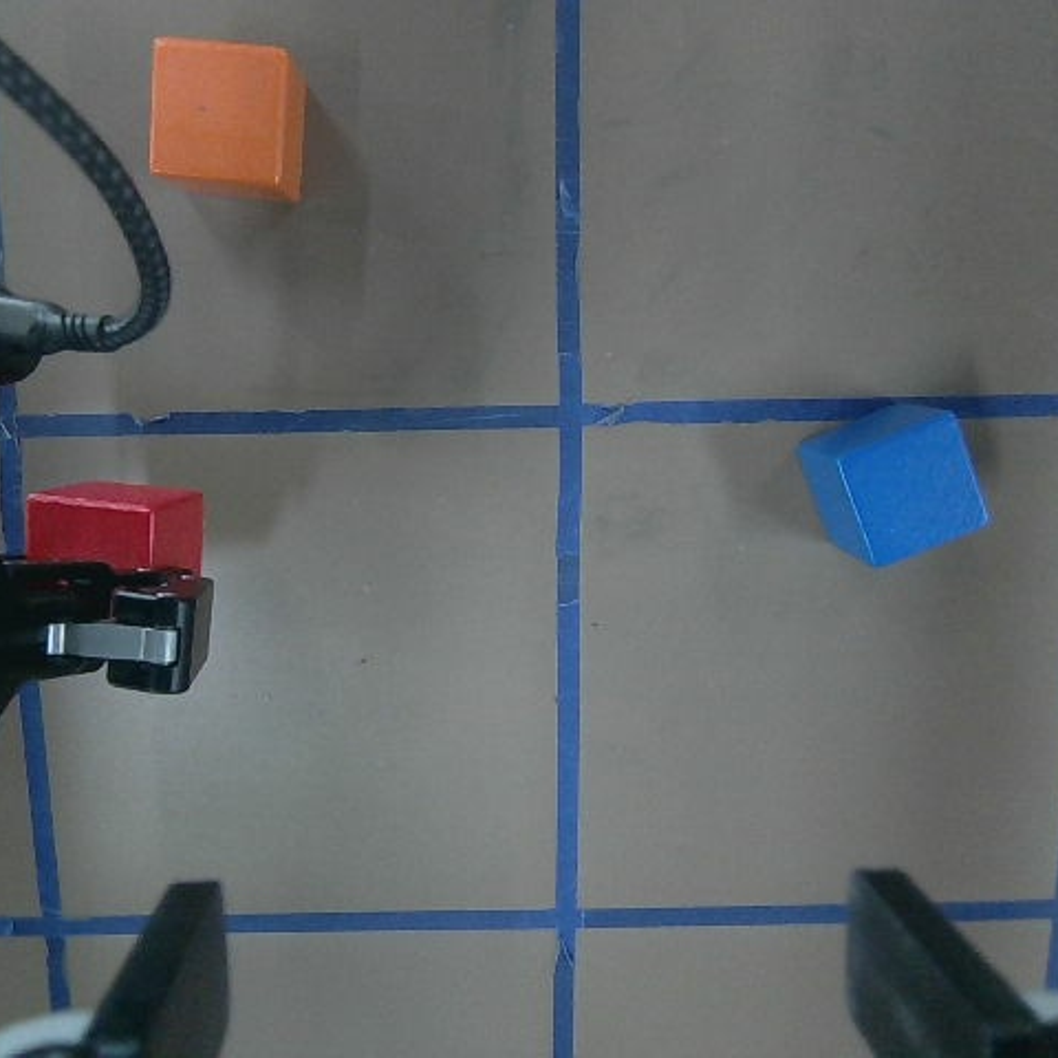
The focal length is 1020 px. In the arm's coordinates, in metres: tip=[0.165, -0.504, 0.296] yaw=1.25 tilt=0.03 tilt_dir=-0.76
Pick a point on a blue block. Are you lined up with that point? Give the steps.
Blue block: at (893, 479)
Spot straight below the gripper: (492, 579)
Offset right in the image ≈ 0.156 m
Offset up in the image ≈ 0.047 m
Image right, in the arm's axes = (cos(yaw), sin(yaw)) = (cos(1.25), sin(1.25)) = (0.315, 0.949)
Image up, in the arm's axes = (-sin(yaw), cos(yaw)) = (-0.949, 0.315)
Move = offset right × image right + offset up × image up = 0.156 × (0.315, 0.949) + 0.047 × (-0.949, 0.315) = (0.005, 0.163) m
Goal = tip + move = (0.165, -0.504) + (0.005, 0.163) = (0.170, -0.341) m
Distance to move = √(0.005² + 0.163²) = 0.163 m
Lined up (within 0.02 m)? 0.163 ≥ 0.02, so no
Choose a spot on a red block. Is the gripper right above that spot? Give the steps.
Red block: at (128, 527)
Spot straight below the gripper: (492, 579)
Offset right in the image ≈ -0.125 m
Offset up in the image ≈ 0.039 m
Image right, in the arm's axes = (cos(yaw), sin(yaw)) = (cos(1.25), sin(1.25)) = (0.315, 0.949)
Image up, in the arm's axes = (-sin(yaw), cos(yaw)) = (-0.949, 0.315)
Move = offset right × image right + offset up × image up = -0.125 × (0.315, 0.949) + 0.039 × (-0.949, 0.315) = (-0.076, -0.106) m
Goal = tip + move = (0.165, -0.504) + (-0.076, -0.106) = (0.089, -0.610) m
Distance to move = √((-0.076)² + (-0.106)²) = 0.130 m
Lined up (within 0.02 m)? 0.130 ≥ 0.02, so no
